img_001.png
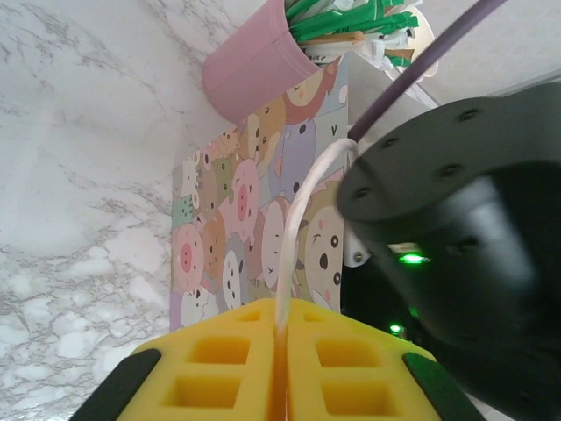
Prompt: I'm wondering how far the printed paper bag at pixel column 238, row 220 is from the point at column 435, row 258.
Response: Just about 0.178 meters.

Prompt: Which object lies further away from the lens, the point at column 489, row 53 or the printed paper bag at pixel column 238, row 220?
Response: I'd go with the point at column 489, row 53.

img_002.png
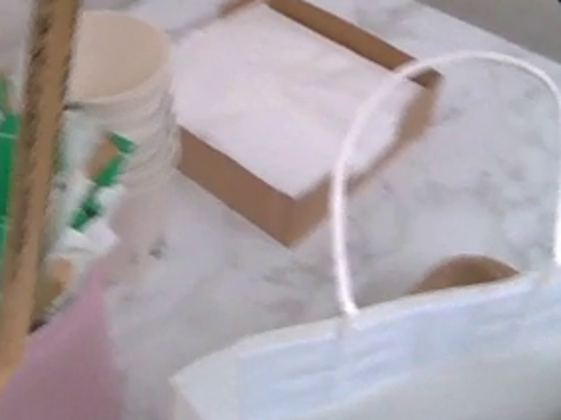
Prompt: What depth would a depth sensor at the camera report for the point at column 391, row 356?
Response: 0.294 meters from the camera.

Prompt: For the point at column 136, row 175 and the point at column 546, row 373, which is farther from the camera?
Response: The point at column 136, row 175, it's more distant.

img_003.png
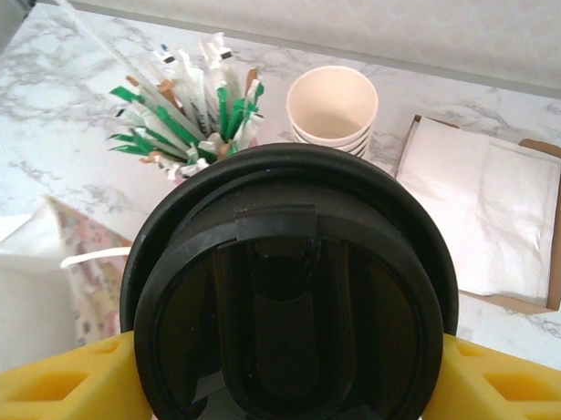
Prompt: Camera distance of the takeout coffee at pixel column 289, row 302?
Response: About 0.087 meters.

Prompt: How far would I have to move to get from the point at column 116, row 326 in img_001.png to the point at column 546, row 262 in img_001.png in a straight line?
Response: Roughly 0.345 meters.

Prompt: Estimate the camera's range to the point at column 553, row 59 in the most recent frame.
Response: 0.523 meters, roughly.

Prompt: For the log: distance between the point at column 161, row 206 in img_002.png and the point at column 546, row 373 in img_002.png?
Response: Close to 0.290 meters.

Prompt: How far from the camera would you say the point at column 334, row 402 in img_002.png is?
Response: It's 0.303 meters away.

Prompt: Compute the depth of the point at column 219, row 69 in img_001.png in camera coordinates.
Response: Close to 0.400 meters.

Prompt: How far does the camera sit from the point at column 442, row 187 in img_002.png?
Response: 0.669 meters.

